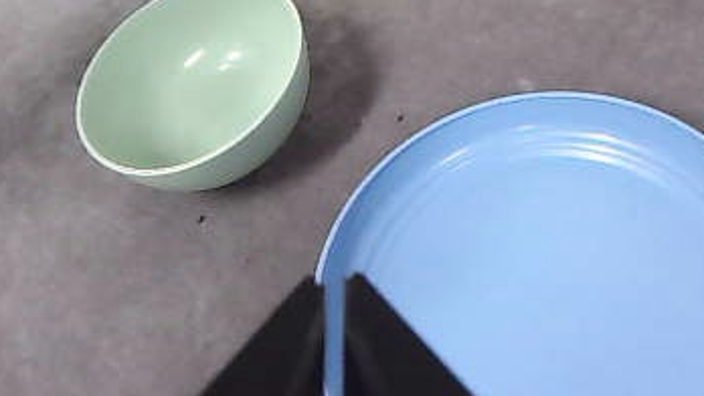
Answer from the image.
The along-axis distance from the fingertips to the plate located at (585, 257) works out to 9.6 inches.
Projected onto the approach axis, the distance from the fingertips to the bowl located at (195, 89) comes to 16.3 inches.
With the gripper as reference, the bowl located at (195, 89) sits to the left.
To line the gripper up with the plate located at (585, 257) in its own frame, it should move 4.4 inches right and 5.6 inches down.
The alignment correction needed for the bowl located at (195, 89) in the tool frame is 3.2 inches left and 5.1 inches down.
